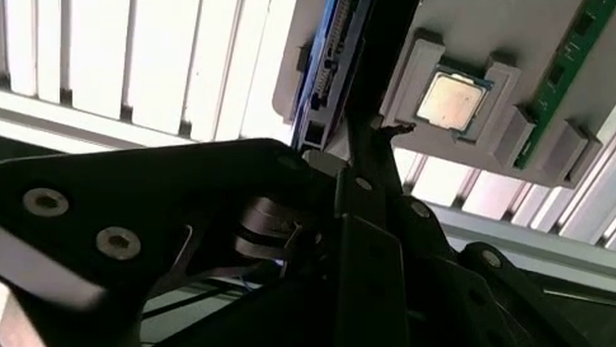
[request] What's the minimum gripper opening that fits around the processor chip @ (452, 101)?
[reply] ~3.3 cm.
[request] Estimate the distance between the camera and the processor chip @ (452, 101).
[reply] ~29.9 cm.
